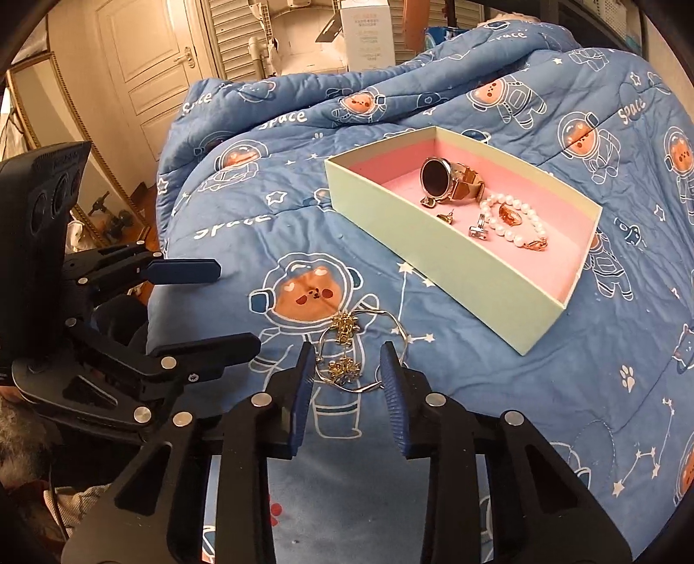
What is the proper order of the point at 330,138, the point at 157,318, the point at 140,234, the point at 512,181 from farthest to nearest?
the point at 140,234 → the point at 330,138 → the point at 512,181 → the point at 157,318

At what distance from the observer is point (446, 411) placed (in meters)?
0.070

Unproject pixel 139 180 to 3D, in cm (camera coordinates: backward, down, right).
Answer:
(-175.0, -89.8, -186.2)

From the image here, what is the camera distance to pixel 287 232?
0.215 metres

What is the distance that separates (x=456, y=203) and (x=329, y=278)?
0.461ft

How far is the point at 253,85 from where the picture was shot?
30.5 centimetres

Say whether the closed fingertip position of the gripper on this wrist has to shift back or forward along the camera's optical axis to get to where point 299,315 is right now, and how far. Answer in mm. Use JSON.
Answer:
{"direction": "forward", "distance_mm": 34}

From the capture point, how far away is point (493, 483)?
51 millimetres

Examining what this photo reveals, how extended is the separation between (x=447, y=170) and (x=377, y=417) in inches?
7.74

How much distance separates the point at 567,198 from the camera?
166 millimetres

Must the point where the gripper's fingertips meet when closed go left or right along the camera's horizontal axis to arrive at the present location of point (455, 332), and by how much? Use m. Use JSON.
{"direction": "right", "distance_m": 0.063}

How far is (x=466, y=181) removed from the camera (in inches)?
9.63

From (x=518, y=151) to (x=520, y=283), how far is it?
287mm

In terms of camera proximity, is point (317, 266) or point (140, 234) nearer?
point (317, 266)

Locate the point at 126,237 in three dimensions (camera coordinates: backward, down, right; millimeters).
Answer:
(-1408, -305, -1567)

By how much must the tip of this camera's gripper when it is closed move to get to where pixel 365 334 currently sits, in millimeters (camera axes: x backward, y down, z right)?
(-23, -5, 10)

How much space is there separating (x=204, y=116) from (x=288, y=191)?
0.740ft

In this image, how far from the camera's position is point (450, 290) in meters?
0.159

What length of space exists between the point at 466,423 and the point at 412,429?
1.6cm

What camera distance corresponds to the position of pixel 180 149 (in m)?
0.318

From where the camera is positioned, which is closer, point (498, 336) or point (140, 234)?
point (498, 336)

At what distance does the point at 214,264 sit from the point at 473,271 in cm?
17.1

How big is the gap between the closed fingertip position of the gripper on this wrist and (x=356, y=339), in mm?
22

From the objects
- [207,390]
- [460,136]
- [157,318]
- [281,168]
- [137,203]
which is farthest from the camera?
[137,203]

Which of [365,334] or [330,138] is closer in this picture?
[365,334]

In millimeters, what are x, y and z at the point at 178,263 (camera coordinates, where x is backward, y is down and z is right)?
(-159, -12, -116)

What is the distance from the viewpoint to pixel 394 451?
108 mm
